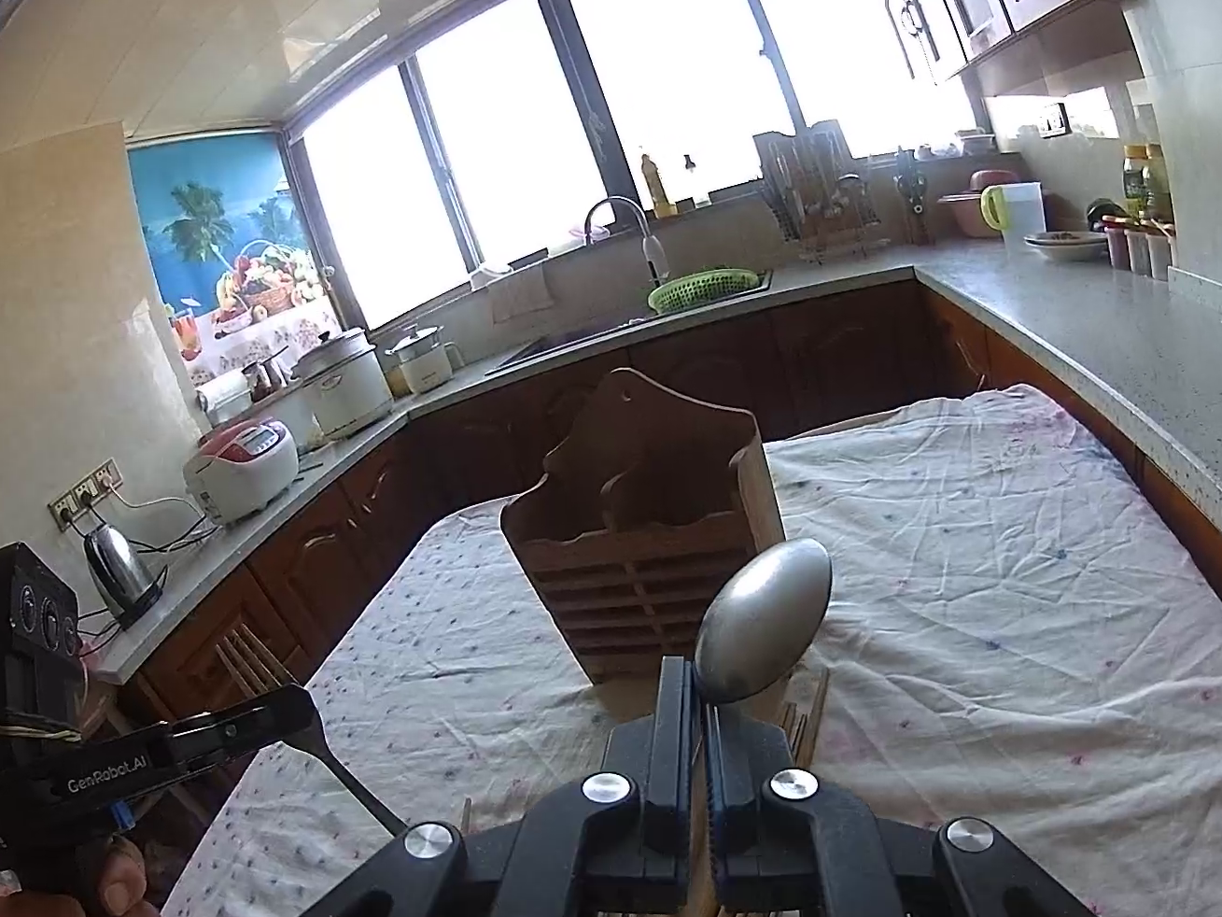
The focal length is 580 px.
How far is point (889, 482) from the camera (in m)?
0.46
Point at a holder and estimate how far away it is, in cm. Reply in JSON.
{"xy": [644, 529], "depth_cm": 28.8}
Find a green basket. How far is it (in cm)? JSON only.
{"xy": [705, 289], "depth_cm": 138.8}
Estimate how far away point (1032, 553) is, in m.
0.33
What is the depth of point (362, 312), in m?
2.13
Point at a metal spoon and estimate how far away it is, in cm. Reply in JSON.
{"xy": [765, 618], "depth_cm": 11.2}
